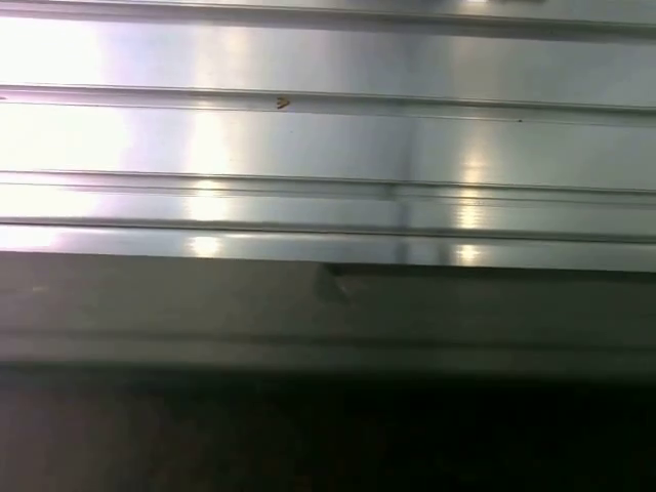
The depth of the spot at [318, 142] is 7.8 inches.
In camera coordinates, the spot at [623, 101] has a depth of 7.7 inches.
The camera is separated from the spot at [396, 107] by 7.7 inches.
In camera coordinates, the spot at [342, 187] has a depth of 8.1 inches.
